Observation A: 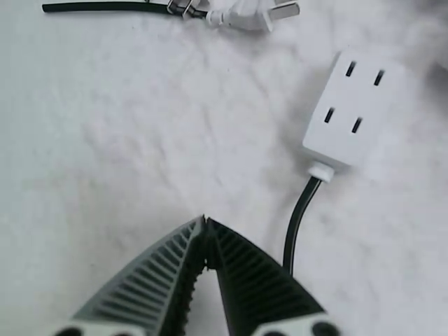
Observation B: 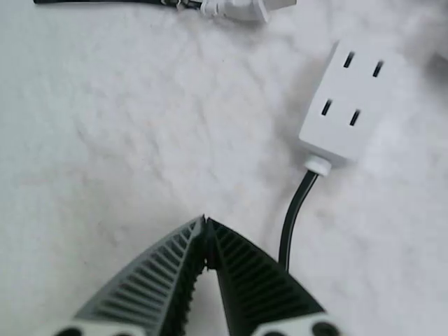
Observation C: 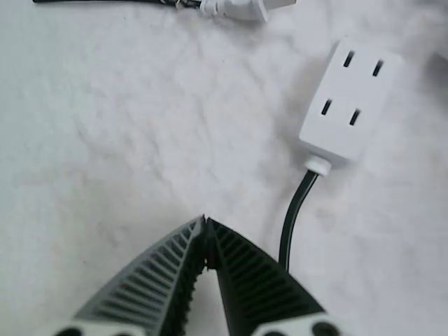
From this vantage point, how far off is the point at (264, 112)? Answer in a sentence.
It's 14.6 centimeters away.
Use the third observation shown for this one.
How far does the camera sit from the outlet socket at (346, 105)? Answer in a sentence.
I'd say 12.1 centimeters.
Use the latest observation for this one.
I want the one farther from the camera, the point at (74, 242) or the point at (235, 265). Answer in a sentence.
That would be the point at (74, 242).
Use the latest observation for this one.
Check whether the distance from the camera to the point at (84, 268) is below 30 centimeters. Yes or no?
yes
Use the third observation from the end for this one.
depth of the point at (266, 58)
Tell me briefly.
Maybe 15.3 centimeters.
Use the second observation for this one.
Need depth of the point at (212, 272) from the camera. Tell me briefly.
Depth: 14.4 centimeters.
